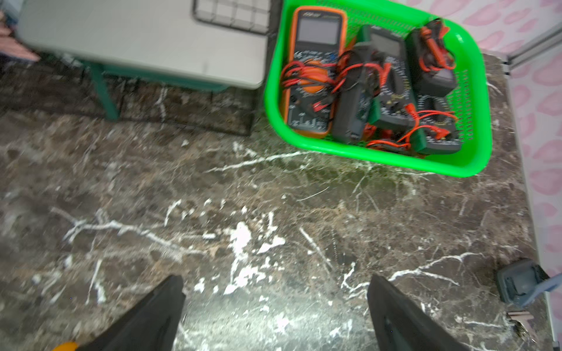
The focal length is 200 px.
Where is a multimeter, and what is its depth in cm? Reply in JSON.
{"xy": [389, 116], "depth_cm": 29.0}
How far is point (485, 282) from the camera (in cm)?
38.9
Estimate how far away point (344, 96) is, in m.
0.254
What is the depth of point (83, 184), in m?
0.298
